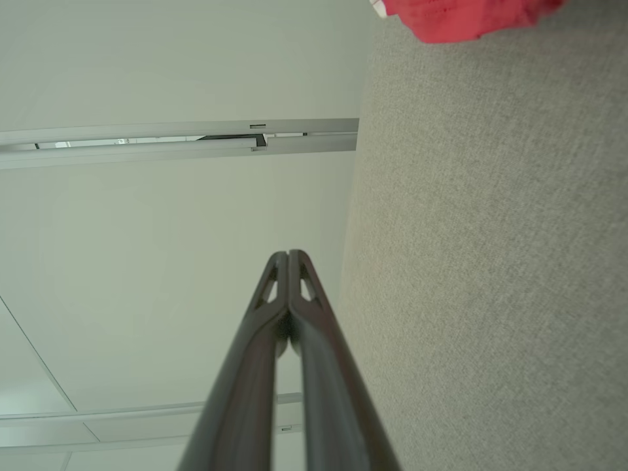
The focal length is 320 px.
Input: What's the distance from my viewpoint to the garment at pixel <460, 19>? Give it in centimetres. A rough figure will do.
Output: 13
Input: Order the spot at <585, 312> and the spot at <464, 244> by distance to the camera: which is closest?
Output: spot at <585, 312>
Input: Compared to the spot at <399, 297>, how much farther from the lens is the spot at <226, 127>? Give it in centimetres. A rough figure will do.
Output: 41
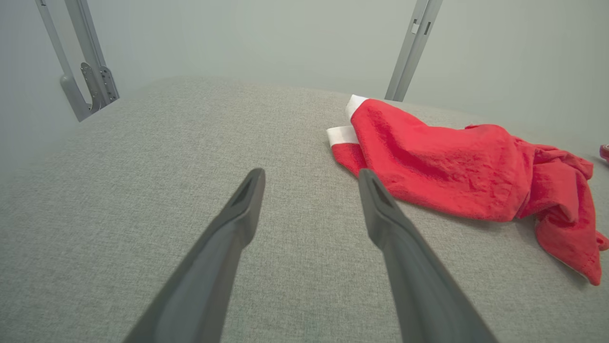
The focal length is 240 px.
Input: What's the distance from my viewpoint to the spot at <59, 220>? Give it in centimetres. A rough figure will do.
Output: 19
Input: Order the spot at <356, 53> and the spot at <59, 210> by distance to the camera: which is closest?
Output: spot at <59, 210>
Input: Compared to the spot at <92, 284>, how much farther from the lens is the garment at pixel <439, 161>? Give it in centimetres. A rough figure will do.
Output: 7
